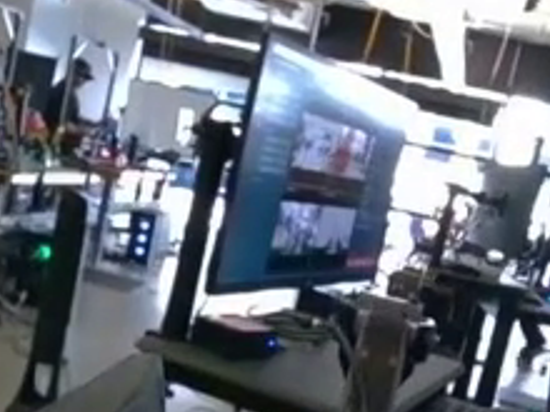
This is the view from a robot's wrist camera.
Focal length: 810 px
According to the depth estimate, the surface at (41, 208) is 4.99 m from the camera.
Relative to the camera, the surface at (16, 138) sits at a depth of 4.76 m.
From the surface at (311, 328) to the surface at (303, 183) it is 0.35 m.
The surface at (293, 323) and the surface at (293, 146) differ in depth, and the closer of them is the surface at (293, 146).
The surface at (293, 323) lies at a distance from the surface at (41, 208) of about 3.66 m.
